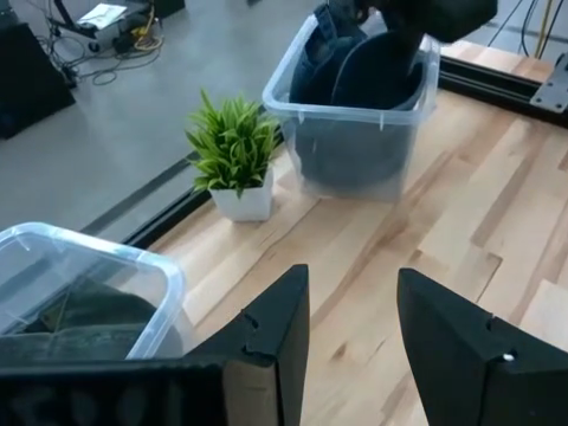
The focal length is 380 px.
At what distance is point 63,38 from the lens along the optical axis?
10.365 ft

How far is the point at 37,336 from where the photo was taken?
0.289 m

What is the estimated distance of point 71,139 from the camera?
2.345m

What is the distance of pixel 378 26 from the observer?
1.299ft

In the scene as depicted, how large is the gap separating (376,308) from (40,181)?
220.1 centimetres

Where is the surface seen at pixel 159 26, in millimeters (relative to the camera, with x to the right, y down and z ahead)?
(-995, -1502, 3199)

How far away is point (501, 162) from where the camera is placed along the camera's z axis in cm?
51.0

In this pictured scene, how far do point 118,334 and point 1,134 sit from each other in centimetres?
262.7

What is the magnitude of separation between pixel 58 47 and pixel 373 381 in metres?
3.569

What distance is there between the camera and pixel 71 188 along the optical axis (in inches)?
80.41

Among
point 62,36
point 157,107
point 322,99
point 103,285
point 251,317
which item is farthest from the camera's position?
point 62,36

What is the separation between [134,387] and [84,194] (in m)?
2.188

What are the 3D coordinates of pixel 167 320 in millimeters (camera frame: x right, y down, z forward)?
(-78, 73, 269)

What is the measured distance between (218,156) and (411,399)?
0.309m

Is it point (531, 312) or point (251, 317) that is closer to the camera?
point (251, 317)

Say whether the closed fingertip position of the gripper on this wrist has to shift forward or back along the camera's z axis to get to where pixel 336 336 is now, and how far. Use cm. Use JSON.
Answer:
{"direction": "forward", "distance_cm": 28.0}

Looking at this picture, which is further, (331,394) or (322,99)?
(322,99)

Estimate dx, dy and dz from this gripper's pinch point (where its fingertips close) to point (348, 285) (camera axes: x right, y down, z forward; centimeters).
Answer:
(5.2, 6.1, 31.6)

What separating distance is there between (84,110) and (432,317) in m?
2.832

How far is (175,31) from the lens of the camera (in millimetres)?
3115

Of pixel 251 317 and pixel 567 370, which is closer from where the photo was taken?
pixel 567 370

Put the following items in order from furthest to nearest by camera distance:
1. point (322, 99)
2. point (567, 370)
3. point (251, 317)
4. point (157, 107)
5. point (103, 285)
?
1. point (157, 107)
2. point (322, 99)
3. point (103, 285)
4. point (251, 317)
5. point (567, 370)

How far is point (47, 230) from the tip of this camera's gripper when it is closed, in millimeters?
313

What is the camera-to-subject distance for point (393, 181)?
447 millimetres

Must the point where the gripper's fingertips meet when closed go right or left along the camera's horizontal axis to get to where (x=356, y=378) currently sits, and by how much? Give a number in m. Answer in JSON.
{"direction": "right", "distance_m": 0.048}

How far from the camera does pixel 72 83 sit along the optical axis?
2711mm

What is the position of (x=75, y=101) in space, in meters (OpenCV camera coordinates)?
(-1.339, -0.723, 2.615)
